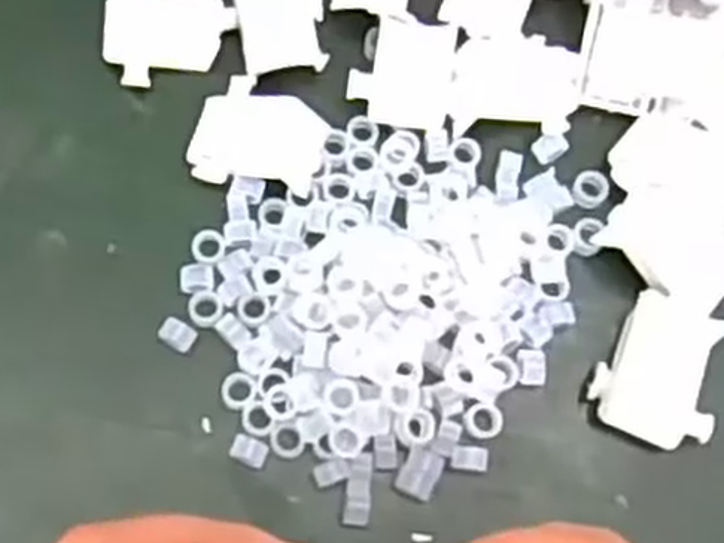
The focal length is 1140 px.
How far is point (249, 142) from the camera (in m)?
0.298
